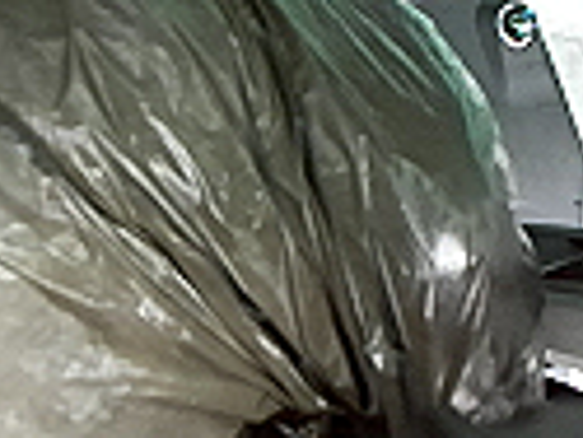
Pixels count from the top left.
What's the difference between how far pixel (496,81) is and how far pixel (310,365) is from the camera in m? -> about 0.390 m
how far away is pixel (571,160) from the camera in this shot
Use m. -> about 0.547 m
From the camera, how far is pixel (324,300) in m? -> about 0.129 m
Give the depth of pixel (291,314) relative to the camera. Use m. -> about 0.127 m
depth from camera for pixel (398,314)
Use m. -> about 0.131 m
